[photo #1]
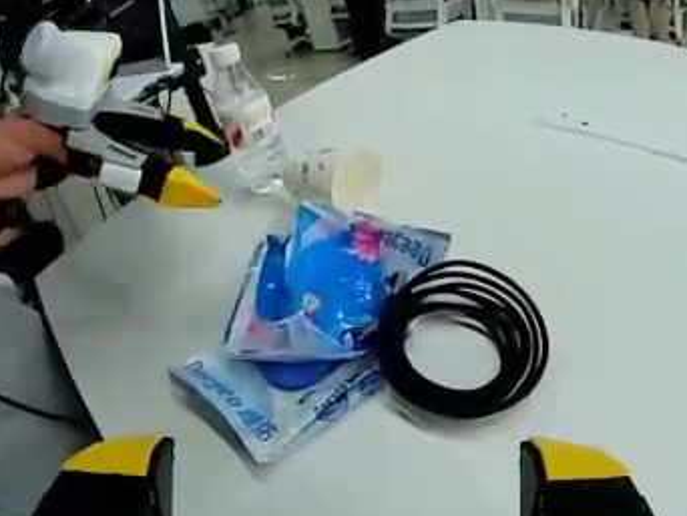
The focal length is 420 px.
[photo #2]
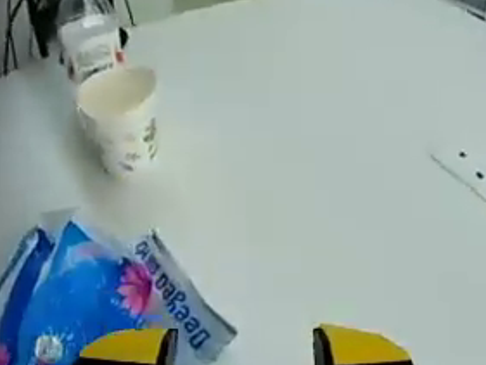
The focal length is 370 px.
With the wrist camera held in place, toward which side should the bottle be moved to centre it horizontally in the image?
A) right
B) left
A)
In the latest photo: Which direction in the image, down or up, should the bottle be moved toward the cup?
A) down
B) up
A)
